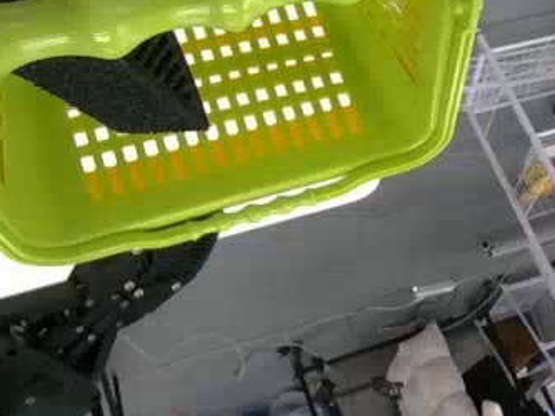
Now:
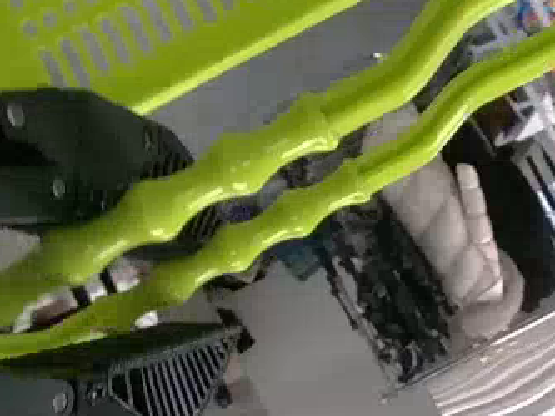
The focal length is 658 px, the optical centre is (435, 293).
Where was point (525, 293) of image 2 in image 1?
out of view
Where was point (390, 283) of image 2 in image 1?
out of view
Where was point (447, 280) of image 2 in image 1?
out of view
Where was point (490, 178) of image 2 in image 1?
out of view
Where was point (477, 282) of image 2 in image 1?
out of view
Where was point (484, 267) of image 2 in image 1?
out of view
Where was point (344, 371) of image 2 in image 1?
out of view
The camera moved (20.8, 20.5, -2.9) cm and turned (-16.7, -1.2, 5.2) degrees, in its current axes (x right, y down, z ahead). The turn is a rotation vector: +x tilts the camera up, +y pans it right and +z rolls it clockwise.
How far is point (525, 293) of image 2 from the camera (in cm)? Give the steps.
Match in image 1: out of view, so can't triangulate
Estimated depth ≈ 350.2 cm
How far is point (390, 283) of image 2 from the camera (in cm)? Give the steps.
Match in image 1: out of view, so can't triangulate
Estimated depth ≈ 332.5 cm
